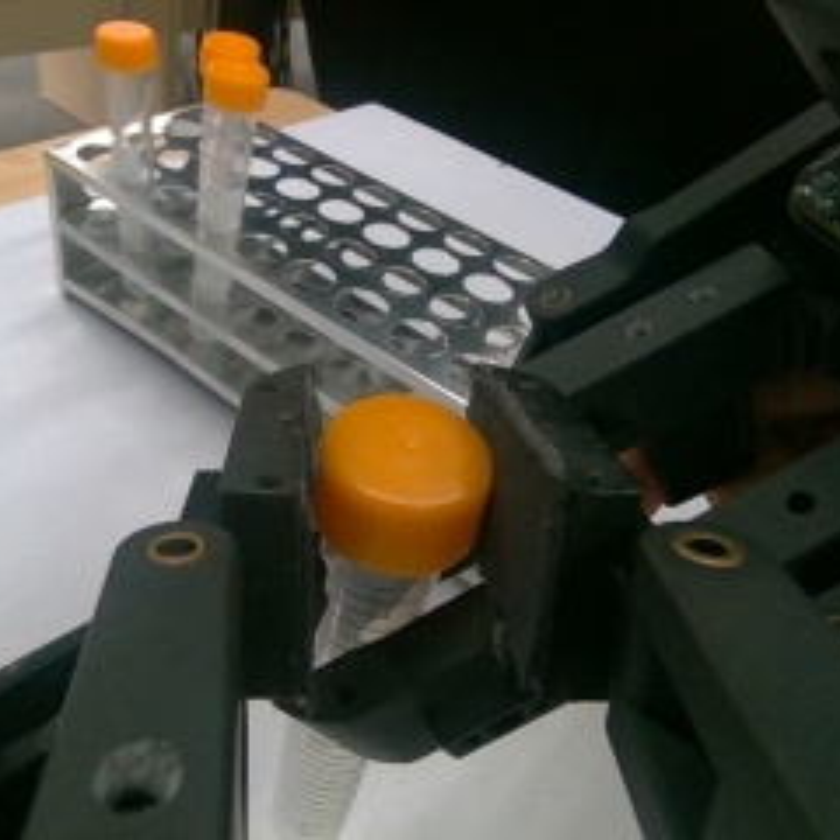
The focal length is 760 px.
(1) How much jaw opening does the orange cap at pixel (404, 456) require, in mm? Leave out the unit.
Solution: 20
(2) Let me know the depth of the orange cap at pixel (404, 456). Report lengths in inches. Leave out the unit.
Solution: 3.7
